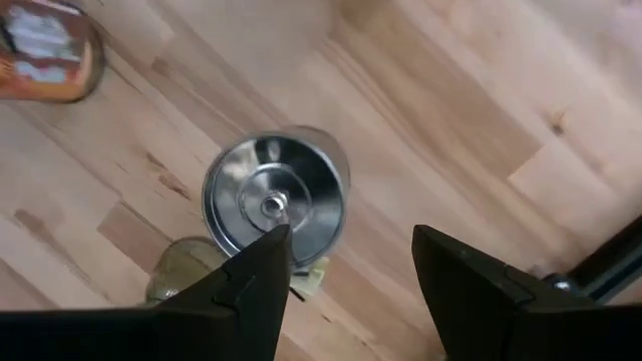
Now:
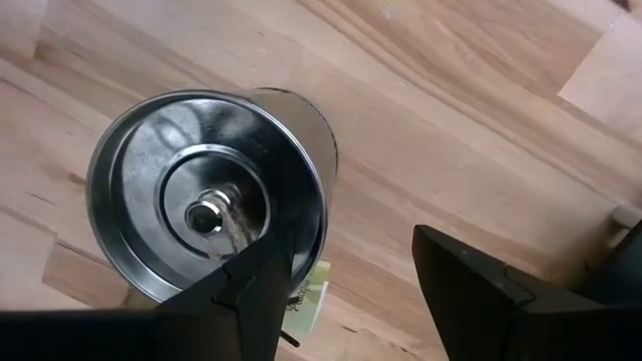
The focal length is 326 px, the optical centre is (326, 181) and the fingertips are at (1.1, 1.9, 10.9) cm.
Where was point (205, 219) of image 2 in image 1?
[271, 208]
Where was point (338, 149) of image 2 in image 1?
[351, 181]
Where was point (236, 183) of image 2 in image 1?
[289, 190]
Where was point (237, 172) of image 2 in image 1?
[293, 184]
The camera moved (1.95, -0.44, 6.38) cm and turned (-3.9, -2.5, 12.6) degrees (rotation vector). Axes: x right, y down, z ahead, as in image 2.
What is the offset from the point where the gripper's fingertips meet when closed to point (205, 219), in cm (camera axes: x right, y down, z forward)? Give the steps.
In image 1: (271, 208)
Lens distortion: small
Without the rotation = (271, 208) rotated by (3.9, 2.5, -12.6) degrees = (290, 195)
Parallax in x = 290 - 205 = 85 px
Pixels from centre = 290 - 326 = -36 px
Depth = (focal length * move right - pixels from centre * move ahead) / parallax = (326 * 1.95 - (-36) * 6.38) / 85 = (635.7 - (-229.68)) / 85 = 865.38 / 85 = 10.2 cm
Right of the camera = (x - centre x) * depth / focal length = (205 - 326) * 10.2 / 326 = -3.8 cm
Down from the camera = (y - centre y) * depth / focal length = (219 - 181) * 10.2 / 326 = 1.2 cm
From the fingertips = (right, down, depth) - fingertips = (-3.8, 1.2, 10.2) - (1.1, 1.9, 10.9) = (-4.9, -0.7, -0.7) cm
Between the fingers? maybe
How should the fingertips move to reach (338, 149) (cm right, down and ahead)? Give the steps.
In image 1: (351, 181)
Lens distortion: small
Without the rotation = (351, 181) rotated by (3.9, 2.5, -12.6) degrees = (362, 152)
Parallax in x = 362 - 338 = 24 px
Pixels from centre = 362 - 326 = 36 px
Depth = (focal length * move right - pixels from centre * move ahead) / parallax = (326 * 1.95 - 36 * 6.38) / 24 = (635.7 - 229.68) / 24 = 406.02 / 24 = 16.9 cm
Right of the camera = (x - centre x) * depth / focal length = (338 - 326) * 16.9 / 326 = 0.6 cm
Down from the camera = (y - centre y) * depth / focal length = (149 - 181) * 16.9 / 326 = -1.7 cm
From the fingertips = (right, down, depth) - fingertips = (0.6, -1.7, 16.9) - (1.1, 1.9, 10.9) = (-0.5, -3.6, 6.0) cm
Between the fingers? no
